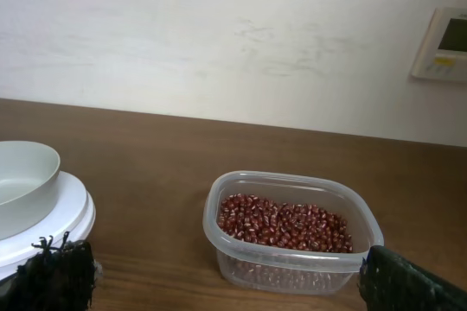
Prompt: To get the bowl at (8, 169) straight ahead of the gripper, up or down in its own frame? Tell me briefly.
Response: Move down.

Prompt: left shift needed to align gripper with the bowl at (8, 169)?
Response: yep

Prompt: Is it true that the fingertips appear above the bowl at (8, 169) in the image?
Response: Nope.

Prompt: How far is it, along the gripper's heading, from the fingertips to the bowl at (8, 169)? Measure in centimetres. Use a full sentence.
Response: Along the gripper's pointing direction, the bowl at (8, 169) lies ahead of the fingertips by 19.9 cm.

